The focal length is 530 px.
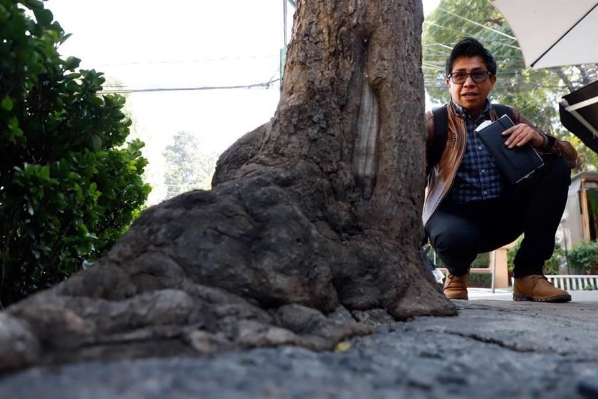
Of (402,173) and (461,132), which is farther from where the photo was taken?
(461,132)

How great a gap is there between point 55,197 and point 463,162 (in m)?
2.46

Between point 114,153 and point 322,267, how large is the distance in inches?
59.9

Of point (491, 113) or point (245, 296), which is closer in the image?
point (245, 296)

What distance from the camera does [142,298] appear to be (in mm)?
1297

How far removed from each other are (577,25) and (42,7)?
20.2ft

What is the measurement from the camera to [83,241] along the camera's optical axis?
2.35m

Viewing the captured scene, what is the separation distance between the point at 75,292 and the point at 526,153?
8.77ft

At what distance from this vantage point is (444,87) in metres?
23.4

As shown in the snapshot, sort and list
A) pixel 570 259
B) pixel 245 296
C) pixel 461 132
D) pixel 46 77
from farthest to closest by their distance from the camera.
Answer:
pixel 570 259, pixel 461 132, pixel 46 77, pixel 245 296

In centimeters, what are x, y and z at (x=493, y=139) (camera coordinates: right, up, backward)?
(116, 36, -317)

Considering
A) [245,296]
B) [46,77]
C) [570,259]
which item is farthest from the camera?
[570,259]

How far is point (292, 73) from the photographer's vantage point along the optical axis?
95.7 inches

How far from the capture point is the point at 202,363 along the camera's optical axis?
103 cm

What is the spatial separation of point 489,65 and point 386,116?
1.45 meters

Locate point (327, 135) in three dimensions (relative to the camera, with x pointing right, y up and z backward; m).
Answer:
(0.12, 0.27, -2.29)

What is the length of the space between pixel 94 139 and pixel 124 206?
914mm

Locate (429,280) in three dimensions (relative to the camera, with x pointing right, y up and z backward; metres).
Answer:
(0.58, -0.36, -2.36)

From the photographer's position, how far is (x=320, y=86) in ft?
7.72

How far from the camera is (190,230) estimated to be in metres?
1.65

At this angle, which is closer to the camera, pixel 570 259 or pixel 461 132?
pixel 461 132

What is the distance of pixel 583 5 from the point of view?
597 cm

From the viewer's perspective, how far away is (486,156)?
342 centimetres
